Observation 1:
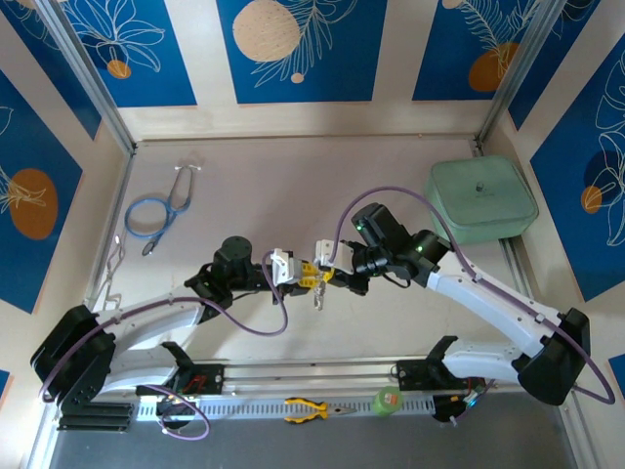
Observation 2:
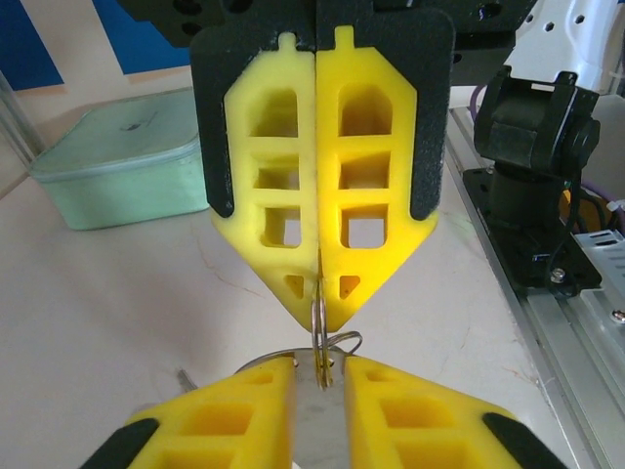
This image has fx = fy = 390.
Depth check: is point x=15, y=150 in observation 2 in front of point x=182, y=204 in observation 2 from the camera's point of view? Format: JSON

{"value": false}

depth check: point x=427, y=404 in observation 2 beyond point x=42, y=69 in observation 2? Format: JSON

{"value": false}

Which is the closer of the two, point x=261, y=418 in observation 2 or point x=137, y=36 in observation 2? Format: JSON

{"value": "point x=261, y=418 in observation 2"}

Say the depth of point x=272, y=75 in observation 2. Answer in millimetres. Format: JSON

{"value_mm": 76}

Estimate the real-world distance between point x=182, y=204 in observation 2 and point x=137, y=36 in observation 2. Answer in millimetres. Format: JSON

{"value_mm": 317}

